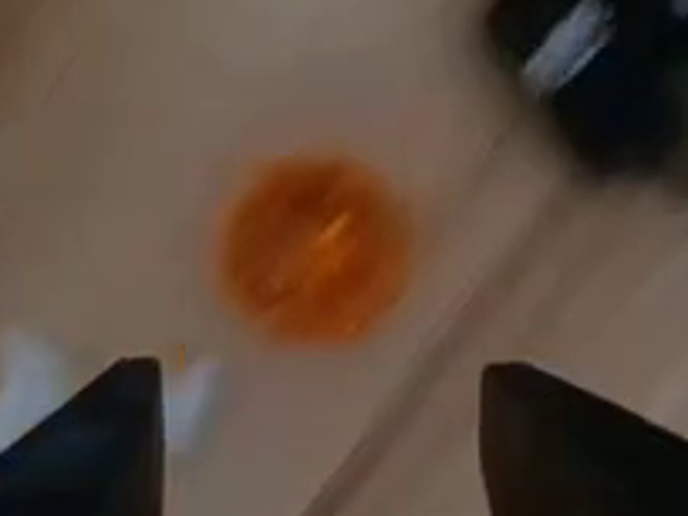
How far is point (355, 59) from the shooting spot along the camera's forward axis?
13.3cm

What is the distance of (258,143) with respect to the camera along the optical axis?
13.2 cm

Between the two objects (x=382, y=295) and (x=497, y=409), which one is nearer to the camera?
(x=497, y=409)

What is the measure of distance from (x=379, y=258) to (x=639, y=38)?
1.61 inches

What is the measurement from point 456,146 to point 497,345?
28mm

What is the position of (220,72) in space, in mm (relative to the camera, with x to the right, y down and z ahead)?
(-15, -22, 129)

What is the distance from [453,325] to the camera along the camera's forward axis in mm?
147

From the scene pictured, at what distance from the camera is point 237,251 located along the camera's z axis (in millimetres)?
134

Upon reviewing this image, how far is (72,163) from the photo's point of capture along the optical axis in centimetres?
12.6

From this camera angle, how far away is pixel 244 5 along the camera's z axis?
128 millimetres

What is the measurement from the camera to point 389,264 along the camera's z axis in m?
0.140

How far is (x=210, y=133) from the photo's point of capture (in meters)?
0.130

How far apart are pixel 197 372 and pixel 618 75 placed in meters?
0.063

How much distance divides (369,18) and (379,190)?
21mm

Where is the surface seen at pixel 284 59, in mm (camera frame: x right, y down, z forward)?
(-7, -24, 131)

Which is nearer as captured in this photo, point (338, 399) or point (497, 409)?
point (497, 409)
